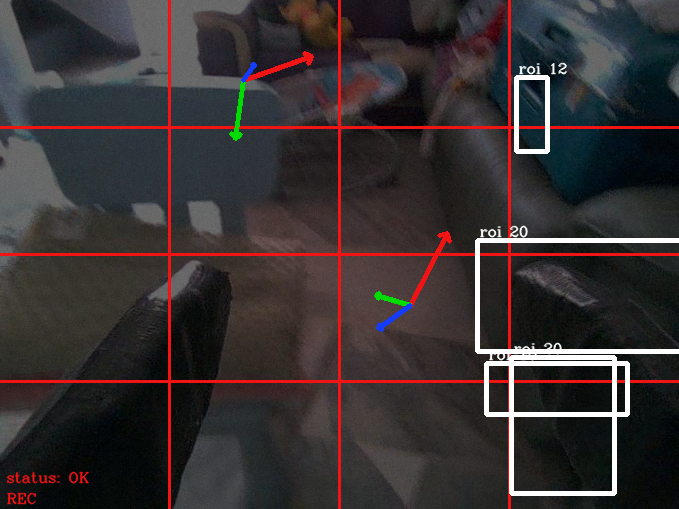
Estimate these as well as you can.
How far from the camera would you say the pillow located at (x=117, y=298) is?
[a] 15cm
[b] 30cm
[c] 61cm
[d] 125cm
[c]
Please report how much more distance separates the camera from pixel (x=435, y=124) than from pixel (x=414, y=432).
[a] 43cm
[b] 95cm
[a]
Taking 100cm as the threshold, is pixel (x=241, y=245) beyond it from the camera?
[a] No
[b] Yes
[a]
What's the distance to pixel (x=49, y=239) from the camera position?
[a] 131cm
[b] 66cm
[b]
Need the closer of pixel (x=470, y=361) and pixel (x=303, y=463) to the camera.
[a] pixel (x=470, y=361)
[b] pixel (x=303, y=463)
[b]
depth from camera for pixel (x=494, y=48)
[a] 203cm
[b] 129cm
[b]
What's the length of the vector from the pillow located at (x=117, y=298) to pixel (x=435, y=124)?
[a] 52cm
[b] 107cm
[b]
